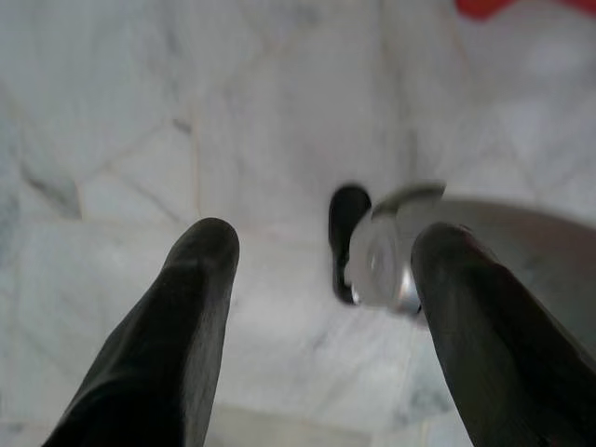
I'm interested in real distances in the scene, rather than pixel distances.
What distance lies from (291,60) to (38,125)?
0.421 meters

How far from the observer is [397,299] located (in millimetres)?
236

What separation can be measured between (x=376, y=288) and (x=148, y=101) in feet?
1.676

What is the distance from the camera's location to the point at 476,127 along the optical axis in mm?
613

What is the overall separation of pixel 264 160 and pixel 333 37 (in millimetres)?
222

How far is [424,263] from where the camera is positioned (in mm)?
96

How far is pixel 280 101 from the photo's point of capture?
608 mm

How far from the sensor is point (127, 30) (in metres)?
0.591

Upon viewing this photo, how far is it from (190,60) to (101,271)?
0.381m

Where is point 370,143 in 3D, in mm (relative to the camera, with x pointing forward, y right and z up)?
(615, 113, 131)

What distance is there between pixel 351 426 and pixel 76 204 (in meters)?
0.610

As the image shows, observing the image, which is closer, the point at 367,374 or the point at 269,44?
the point at 269,44

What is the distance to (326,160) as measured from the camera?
0.619 metres

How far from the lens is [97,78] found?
1.972ft

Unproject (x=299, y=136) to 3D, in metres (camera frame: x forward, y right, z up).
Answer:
(0.615, -0.002, 0.142)

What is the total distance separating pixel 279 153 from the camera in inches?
24.35

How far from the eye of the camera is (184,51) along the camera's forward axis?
59.7 centimetres

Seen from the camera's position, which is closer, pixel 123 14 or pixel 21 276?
pixel 123 14

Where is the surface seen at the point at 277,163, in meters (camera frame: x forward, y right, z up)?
(0.620, -0.039, 0.099)

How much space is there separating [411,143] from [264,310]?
0.371m
